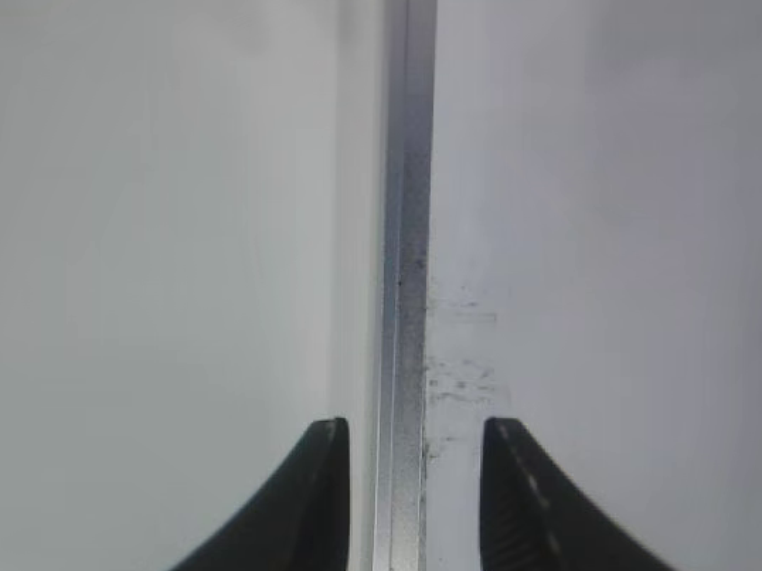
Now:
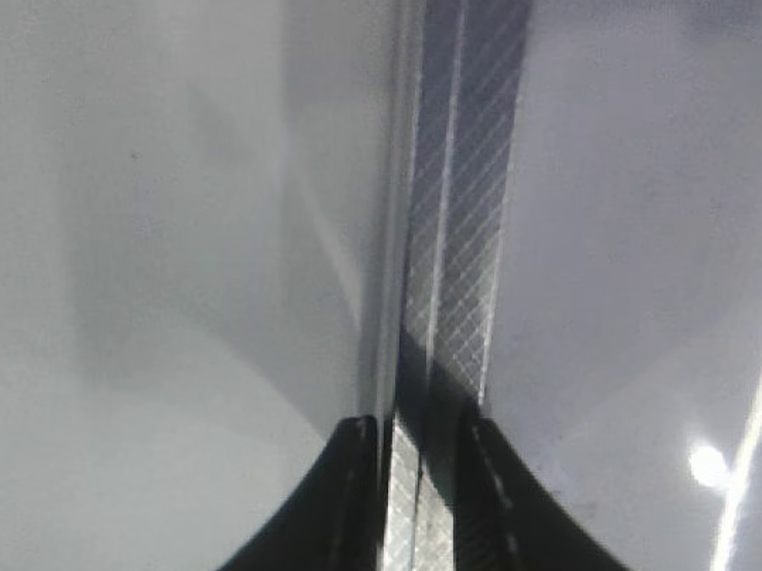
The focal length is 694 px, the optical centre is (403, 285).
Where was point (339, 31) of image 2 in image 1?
[341, 89]
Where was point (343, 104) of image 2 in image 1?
[344, 121]
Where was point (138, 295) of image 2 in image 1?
[243, 216]
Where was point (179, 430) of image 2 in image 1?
[259, 296]
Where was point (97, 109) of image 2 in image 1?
[232, 124]
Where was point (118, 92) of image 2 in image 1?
[241, 116]
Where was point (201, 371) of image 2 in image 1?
[273, 261]
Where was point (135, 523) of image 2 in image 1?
[233, 355]
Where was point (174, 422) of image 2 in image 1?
[257, 291]
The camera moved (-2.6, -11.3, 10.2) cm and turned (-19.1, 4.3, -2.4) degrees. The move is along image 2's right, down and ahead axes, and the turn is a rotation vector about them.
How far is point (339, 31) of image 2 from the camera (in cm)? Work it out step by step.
Same point in image 1: (341, 89)
Lens distortion: small
With the camera's turn undone = (341, 89) rotated by (19.1, -4.3, 2.4) degrees = (287, -207)
Parallax in y = -207 - 31 = -238 px
Pixels from centre = -207 - 285 = -492 px
Depth = (focal length · move down - pixels from centre · move ahead) / parallax = (694 · (-11.3) - (-492) · 10.2) / (-238) = (-7842.2 - (-5018.4)) / (-238) = -2823.8 / (-238) = 11.9 cm
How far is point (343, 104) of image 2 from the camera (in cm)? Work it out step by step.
Same point in image 1: (344, 121)
Lens distortion: small
With the camera's turn undone = (344, 121) rotated by (19.1, -4.3, 2.4) degrees = (291, -163)
Parallax in y = -163 - 104 = -267 px
Pixels from centre = -163 - 285 = -448 px
Depth = (focal length · move down - pixels from centre · move ahead) / parallax = (694 · (-11.3) - (-448) · 10.2) / (-267) = (-7842.2 - (-4569.6)) / (-267) = -3272.6 / (-267) = 12.3 cm
